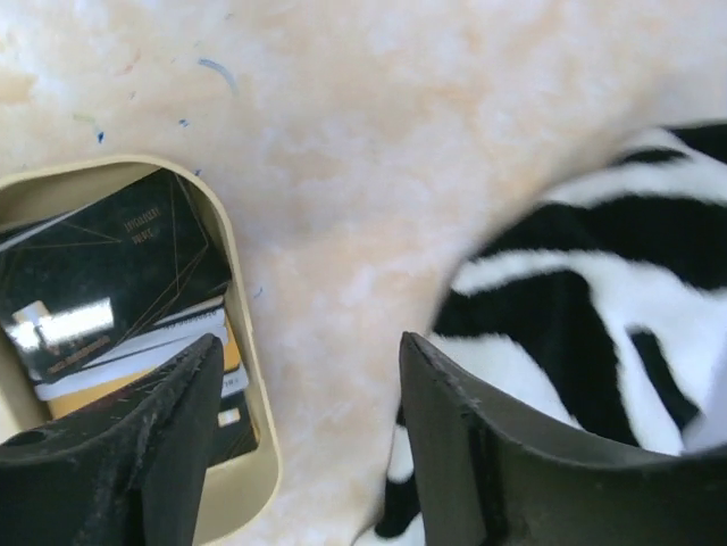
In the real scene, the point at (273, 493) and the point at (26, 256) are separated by 16 cm, point to point.
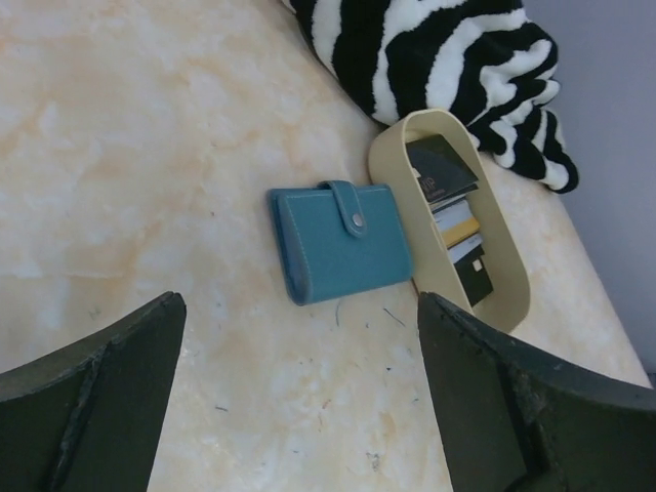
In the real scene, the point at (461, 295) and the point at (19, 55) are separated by 31 cm, point to point.
